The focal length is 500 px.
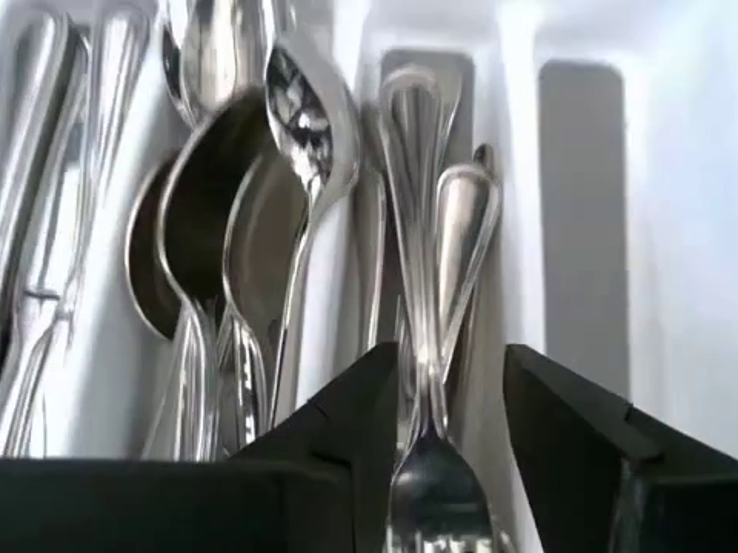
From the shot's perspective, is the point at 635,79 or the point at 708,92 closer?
the point at 708,92

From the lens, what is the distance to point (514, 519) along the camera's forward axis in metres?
0.130

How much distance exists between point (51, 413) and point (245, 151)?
3.92 inches

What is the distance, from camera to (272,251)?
0.458 feet

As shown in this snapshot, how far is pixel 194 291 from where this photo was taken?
0.137 m

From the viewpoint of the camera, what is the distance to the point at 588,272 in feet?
0.552

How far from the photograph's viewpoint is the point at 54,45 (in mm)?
178

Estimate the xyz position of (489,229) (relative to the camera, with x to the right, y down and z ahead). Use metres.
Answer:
(0.038, -0.015, 0.155)

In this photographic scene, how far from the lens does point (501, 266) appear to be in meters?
0.151

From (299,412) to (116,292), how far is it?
0.090m

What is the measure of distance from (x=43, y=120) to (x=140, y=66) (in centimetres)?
3.8

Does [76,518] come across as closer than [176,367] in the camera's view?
Yes

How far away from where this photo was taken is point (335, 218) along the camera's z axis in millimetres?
140

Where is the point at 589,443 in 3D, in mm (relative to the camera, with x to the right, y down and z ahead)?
(30, 22, 65)

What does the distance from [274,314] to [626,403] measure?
0.092 metres

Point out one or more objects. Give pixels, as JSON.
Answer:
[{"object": "fork", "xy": [425, 460]}]

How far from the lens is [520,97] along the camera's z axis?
0.162 meters

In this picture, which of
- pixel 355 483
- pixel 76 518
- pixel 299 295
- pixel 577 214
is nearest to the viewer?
pixel 76 518
